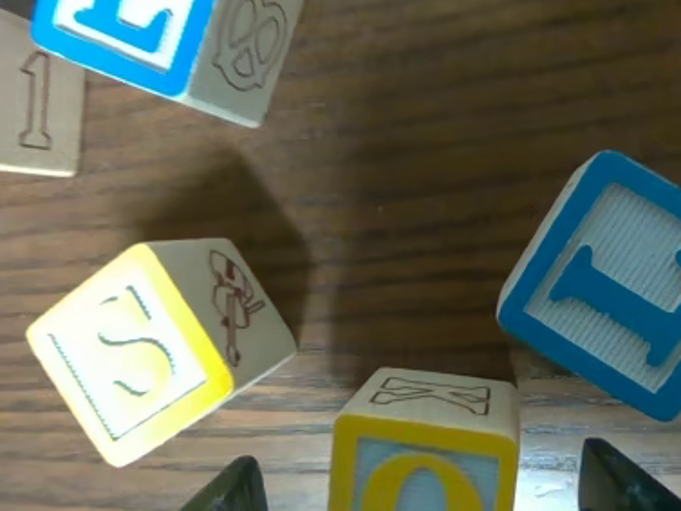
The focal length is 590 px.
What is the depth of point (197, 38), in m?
0.09
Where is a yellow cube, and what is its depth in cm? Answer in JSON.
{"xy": [165, 334], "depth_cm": 9.8}
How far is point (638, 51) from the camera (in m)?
0.11
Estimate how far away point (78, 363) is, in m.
0.10
